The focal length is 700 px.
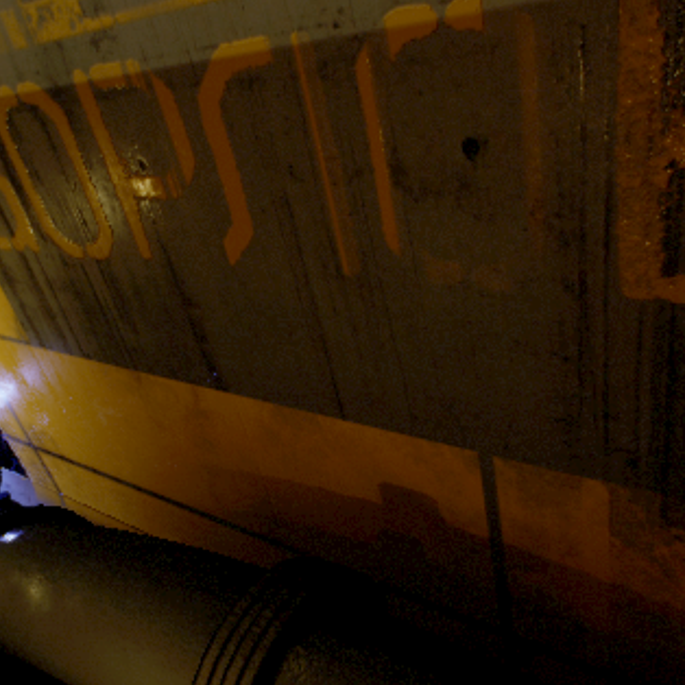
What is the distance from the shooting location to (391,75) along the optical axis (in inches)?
78.3

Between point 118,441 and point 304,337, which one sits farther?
point 118,441

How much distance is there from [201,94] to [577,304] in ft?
4.57

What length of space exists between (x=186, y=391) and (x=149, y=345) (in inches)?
11.5

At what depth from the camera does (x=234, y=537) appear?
4.08 metres

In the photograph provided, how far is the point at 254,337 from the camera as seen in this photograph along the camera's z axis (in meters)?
2.94

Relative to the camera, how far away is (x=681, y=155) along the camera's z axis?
66.3 inches

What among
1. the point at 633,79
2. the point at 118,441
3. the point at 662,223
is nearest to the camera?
the point at 633,79

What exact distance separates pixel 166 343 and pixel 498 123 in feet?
6.61

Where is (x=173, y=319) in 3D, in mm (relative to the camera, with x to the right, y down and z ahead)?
(-788, -90, 3217)

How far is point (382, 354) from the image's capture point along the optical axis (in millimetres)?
2553

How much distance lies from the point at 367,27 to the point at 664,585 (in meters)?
1.98

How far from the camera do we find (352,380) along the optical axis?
107 inches

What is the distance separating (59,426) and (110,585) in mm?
2325

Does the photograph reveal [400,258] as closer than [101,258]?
Yes

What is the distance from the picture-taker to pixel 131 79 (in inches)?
101

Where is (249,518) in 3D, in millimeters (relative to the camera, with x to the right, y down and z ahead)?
(-529, 1005, 3827)

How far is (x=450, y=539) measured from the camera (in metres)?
2.89

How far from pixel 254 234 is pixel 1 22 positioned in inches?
52.7

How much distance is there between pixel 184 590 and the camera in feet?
8.24

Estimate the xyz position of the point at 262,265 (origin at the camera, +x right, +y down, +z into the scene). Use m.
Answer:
(-0.31, -0.28, 2.67)

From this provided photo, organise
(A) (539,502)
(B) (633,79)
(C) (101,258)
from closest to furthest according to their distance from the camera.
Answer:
1. (B) (633,79)
2. (A) (539,502)
3. (C) (101,258)

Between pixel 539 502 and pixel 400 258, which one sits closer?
pixel 400 258
